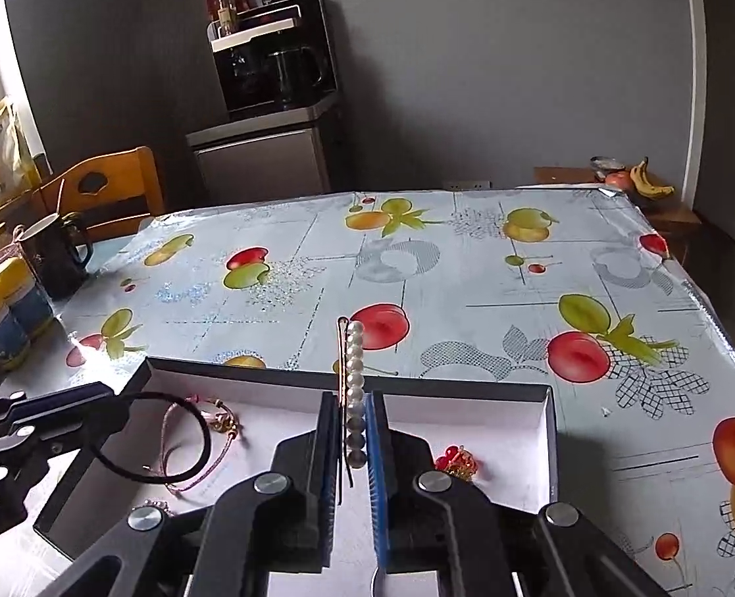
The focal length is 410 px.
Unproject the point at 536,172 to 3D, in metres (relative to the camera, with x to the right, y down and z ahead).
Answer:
(0.575, -0.425, 1.243)

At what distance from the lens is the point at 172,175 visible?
4.581 ft

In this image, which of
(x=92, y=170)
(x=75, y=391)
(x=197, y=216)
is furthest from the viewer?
(x=92, y=170)

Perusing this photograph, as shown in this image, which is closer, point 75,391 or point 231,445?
point 75,391

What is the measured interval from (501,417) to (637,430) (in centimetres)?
9.9

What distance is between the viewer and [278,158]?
1.040m

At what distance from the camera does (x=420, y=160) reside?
1337 millimetres

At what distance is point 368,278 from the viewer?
1.316ft

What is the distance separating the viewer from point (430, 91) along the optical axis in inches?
46.76

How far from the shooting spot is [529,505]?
0.192 metres

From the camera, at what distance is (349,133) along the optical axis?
1.318 m

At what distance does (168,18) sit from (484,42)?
1.124 metres

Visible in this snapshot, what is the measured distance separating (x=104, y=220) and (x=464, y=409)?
86.4cm

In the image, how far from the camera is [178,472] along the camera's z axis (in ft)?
0.784

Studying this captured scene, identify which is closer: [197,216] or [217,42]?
[197,216]

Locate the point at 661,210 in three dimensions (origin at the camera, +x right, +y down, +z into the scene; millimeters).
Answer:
(862, -259, 936)

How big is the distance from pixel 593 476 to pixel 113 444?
0.325 m

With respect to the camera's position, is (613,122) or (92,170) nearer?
(92,170)

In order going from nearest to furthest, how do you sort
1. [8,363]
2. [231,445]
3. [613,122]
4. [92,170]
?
[231,445] < [8,363] < [92,170] < [613,122]

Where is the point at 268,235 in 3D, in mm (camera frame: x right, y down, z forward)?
(-131, -84, 520)

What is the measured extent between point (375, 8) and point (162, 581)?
1.387 meters

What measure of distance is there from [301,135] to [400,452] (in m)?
1.032

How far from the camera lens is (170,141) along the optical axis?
1.369 meters
